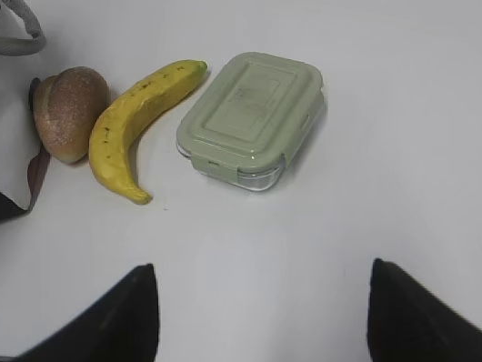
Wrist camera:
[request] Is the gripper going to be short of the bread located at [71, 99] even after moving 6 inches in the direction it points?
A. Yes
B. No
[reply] A.
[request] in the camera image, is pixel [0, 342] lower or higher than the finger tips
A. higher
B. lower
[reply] B.
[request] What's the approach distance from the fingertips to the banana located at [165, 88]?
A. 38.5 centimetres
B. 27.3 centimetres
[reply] A.
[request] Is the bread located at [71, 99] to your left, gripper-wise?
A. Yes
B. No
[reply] A.
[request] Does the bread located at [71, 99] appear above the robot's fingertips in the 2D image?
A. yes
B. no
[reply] A.
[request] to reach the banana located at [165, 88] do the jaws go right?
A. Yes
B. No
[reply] B.
